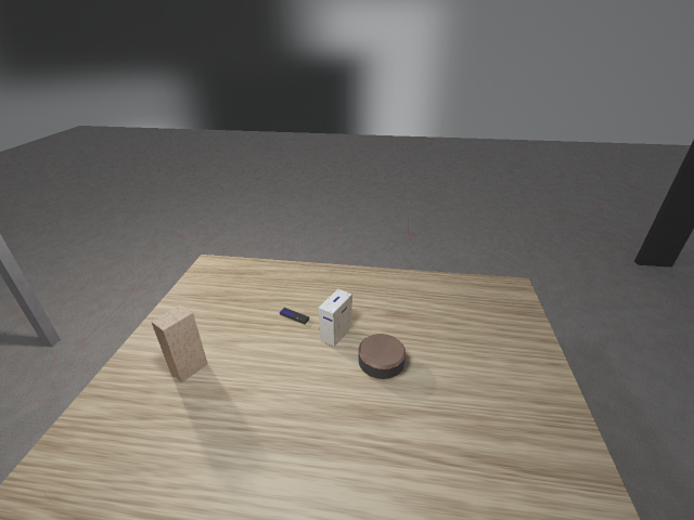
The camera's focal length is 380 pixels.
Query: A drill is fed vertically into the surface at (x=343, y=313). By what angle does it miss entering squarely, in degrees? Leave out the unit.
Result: 90
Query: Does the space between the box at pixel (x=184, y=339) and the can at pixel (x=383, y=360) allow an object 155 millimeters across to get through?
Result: Yes.
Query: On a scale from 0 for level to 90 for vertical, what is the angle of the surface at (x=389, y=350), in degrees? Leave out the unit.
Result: 0
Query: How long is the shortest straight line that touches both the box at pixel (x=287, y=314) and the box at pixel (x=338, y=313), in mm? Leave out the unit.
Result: 53
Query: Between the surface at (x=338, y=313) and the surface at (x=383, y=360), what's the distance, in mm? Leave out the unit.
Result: 118
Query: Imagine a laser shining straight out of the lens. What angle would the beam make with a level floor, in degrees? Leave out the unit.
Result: 33
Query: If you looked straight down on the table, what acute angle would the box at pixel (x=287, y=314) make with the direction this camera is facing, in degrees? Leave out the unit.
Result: 61
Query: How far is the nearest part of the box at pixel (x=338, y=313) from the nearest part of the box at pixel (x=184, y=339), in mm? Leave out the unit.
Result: 211
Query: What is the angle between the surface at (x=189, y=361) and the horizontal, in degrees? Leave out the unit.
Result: 90
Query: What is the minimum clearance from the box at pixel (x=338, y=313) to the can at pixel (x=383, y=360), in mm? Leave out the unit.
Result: 52
